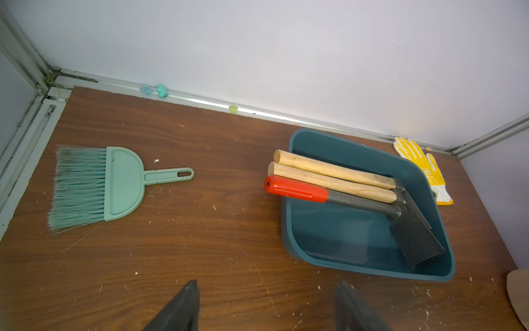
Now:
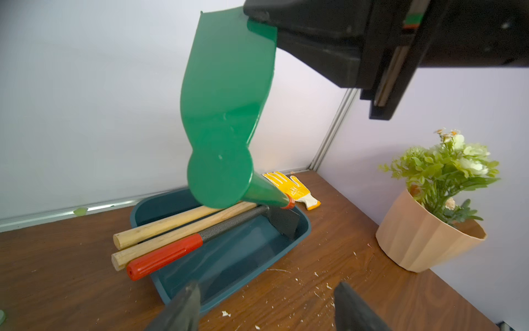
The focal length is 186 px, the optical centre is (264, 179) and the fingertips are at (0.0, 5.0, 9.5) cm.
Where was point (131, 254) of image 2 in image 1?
[284, 172]
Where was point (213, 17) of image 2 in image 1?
out of view
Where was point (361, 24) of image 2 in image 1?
out of view
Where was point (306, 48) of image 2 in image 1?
out of view
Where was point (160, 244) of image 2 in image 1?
[302, 178]
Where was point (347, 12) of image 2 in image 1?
out of view
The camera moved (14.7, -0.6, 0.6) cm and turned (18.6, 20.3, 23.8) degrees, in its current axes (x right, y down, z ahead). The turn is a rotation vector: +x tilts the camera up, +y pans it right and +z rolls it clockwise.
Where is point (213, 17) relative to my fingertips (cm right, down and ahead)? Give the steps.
Same point in image 1: out of view, so can't triangulate
Depth: about 12.5 cm
Right of the camera: about -3.4 cm
Down from the camera: about -10.2 cm
From the fingertips = (right, down, depth) - fingertips = (-3.4, -10.2, 12.5) - (0.0, 5.0, 9.5) = (-3.4, -15.2, 3.0) cm
Between the fingers? no
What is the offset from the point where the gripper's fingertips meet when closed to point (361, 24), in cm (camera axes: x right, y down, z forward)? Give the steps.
Same point in image 1: out of view, so can't triangulate
Depth: about 7.9 cm
Right of the camera: about 4.1 cm
Down from the camera: about -6.2 cm
From the fingertips = (right, down, depth) - fingertips = (4.1, -6.2, 7.9) - (0.0, 5.0, 9.5) = (4.1, -11.2, -1.6) cm
Between the fingers? no
